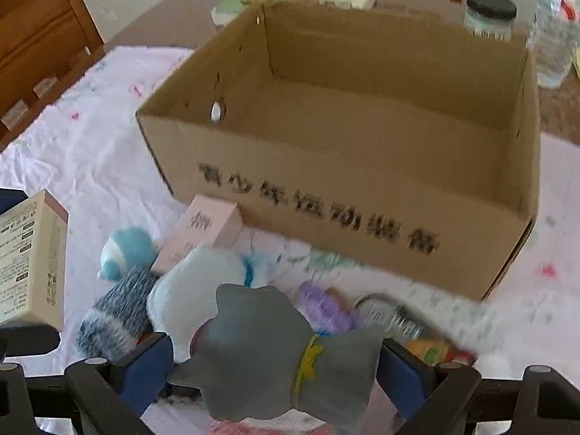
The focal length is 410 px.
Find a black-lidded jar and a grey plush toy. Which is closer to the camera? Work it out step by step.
Black-lidded jar: pixel (490, 14), depth ≈ 41.1 cm
Grey plush toy: pixel (278, 360), depth ≈ 12.7 cm
Depths: 12.7 < 41.1
Closer: grey plush toy
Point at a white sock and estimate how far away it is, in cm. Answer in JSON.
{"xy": [201, 288], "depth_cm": 25.9}
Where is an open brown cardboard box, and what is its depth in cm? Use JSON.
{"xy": [344, 178], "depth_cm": 24.7}
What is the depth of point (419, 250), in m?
0.270
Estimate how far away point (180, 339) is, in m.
0.247
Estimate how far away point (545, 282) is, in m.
0.284
